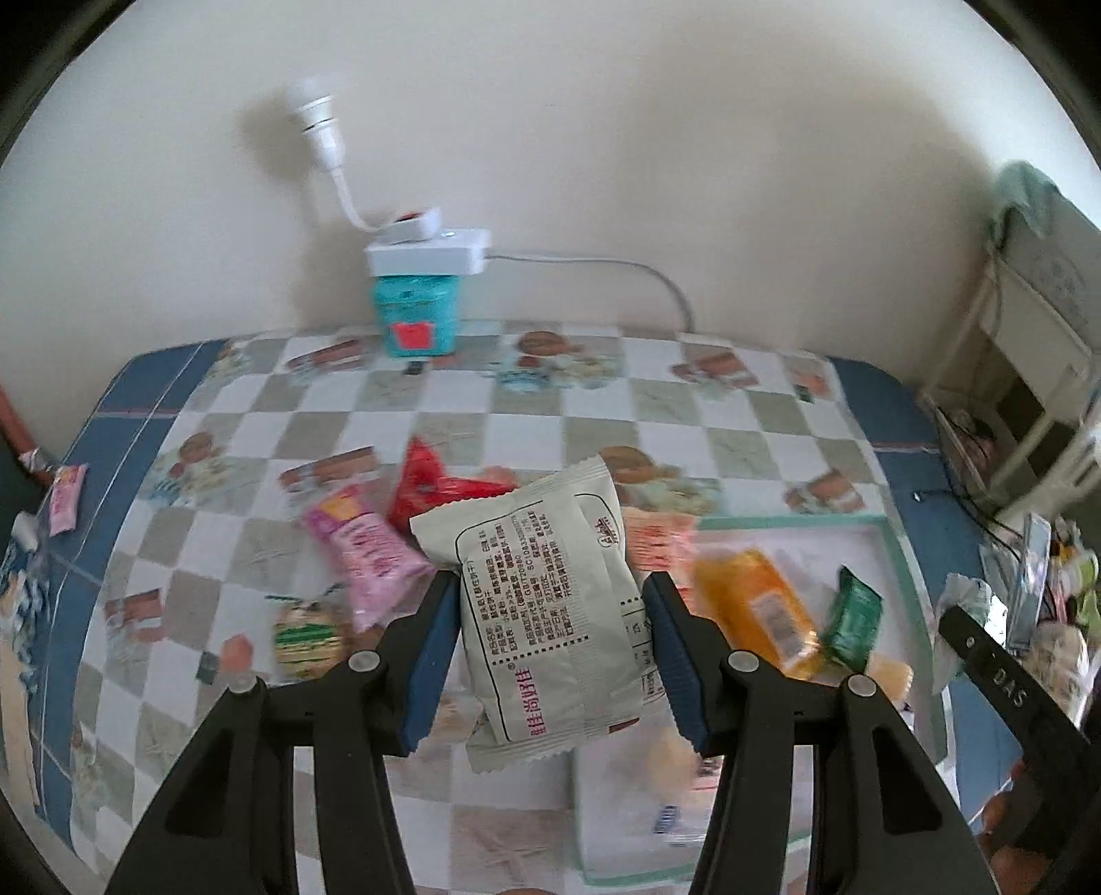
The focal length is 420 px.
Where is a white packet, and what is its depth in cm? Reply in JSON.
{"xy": [563, 669], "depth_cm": 10.5}
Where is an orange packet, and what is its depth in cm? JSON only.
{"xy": [747, 597], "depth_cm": 23.5}
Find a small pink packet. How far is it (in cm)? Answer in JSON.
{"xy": [380, 566], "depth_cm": 24.7}
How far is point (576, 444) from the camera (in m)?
0.359
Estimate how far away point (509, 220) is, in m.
0.372
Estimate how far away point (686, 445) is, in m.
0.367
